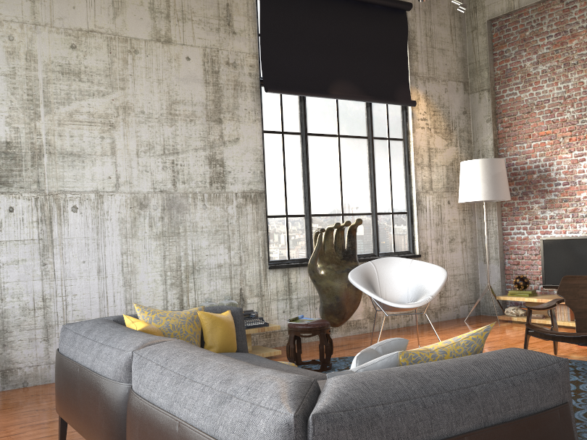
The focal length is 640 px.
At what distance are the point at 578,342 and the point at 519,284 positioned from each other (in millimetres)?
3184

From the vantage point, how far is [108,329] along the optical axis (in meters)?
3.65

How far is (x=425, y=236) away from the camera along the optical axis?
9.18m

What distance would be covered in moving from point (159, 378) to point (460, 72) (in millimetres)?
8254

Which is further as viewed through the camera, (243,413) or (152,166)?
(152,166)

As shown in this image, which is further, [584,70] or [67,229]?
[584,70]

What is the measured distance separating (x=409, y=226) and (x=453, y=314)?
4.90 ft

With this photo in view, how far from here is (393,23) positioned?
352 inches

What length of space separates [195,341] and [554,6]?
286 inches

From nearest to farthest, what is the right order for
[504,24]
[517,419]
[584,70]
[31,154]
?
[517,419], [31,154], [584,70], [504,24]

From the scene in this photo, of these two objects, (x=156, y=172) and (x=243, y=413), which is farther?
(x=156, y=172)

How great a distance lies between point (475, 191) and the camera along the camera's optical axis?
8.76 meters

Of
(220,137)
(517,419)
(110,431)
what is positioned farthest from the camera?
(220,137)

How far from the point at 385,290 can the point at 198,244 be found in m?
2.14

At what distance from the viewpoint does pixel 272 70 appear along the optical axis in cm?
780

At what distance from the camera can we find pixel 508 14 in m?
9.35

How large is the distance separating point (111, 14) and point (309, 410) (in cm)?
580

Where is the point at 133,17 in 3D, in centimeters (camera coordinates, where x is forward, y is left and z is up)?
(681, 171, 217)

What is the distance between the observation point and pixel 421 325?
29.4 ft

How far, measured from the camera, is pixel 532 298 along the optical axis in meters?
8.51

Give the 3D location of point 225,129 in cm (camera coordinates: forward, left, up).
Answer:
(740, 78, 105)

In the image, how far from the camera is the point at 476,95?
9752 millimetres

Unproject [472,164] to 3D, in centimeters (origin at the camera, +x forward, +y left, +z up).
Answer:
(883, -242, 75)
